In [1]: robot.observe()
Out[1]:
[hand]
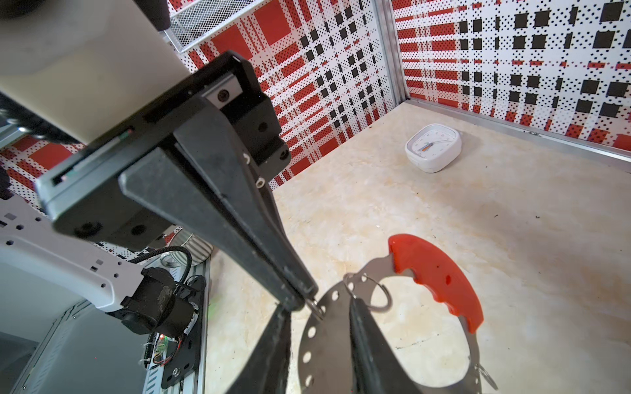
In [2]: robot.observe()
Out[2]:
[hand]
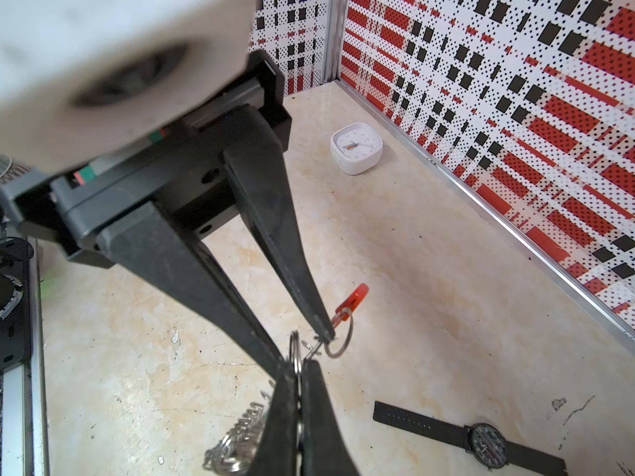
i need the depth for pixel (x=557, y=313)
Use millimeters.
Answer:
433 millimeters.
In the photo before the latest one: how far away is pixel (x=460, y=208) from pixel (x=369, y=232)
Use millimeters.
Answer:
162 millimeters.
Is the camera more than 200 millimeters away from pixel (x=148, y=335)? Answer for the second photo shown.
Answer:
Yes.
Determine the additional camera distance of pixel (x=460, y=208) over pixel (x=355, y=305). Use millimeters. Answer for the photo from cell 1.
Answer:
291 millimeters.
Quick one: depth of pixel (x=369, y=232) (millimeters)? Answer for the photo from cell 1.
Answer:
429 millimeters.
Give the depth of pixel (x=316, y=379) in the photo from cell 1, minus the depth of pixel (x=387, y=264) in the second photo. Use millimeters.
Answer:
-356 millimeters.
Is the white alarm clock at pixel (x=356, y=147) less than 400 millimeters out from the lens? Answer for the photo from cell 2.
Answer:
No.
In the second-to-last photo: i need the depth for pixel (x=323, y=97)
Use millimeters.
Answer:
671 millimeters.
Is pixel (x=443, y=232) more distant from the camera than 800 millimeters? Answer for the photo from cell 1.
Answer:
No.
